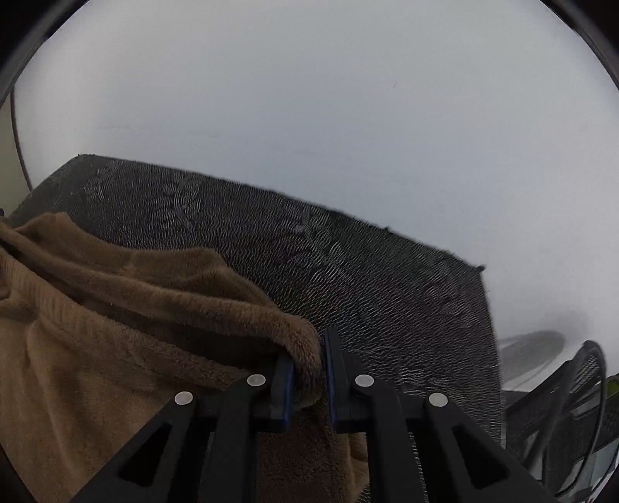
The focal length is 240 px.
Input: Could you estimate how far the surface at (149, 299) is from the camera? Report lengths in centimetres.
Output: 12.0 centimetres.
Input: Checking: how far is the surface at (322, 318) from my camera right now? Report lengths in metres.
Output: 0.198 metres.
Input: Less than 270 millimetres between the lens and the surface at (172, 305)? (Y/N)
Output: Y.
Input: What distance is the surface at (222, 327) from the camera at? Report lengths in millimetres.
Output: 110 millimetres.
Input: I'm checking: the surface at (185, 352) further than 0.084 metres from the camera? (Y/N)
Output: Y.
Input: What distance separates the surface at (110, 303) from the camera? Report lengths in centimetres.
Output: 12.1 centimetres.
